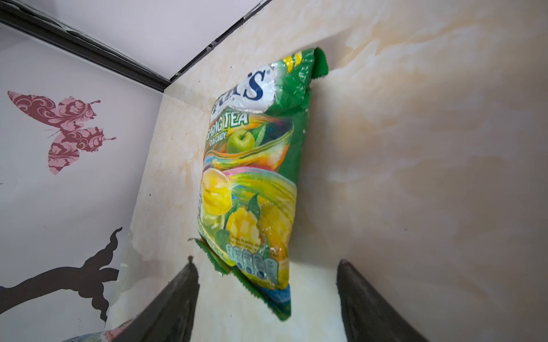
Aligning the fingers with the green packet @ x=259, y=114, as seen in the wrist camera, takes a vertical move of 2.3 inches up.
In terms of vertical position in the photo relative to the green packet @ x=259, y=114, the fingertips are further down.
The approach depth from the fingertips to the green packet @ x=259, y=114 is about 2.3 inches.
